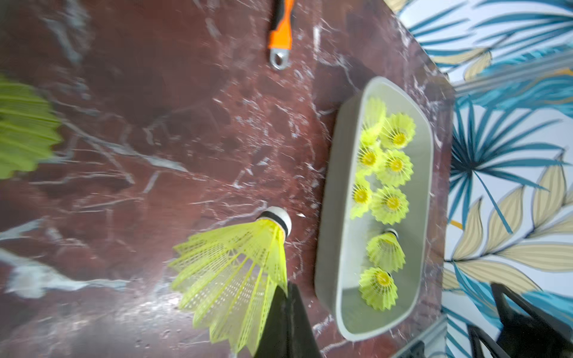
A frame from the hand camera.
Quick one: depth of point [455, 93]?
27.8 in

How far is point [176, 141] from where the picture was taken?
7.6 in

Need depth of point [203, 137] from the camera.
8.2 in

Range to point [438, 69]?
23.3 in

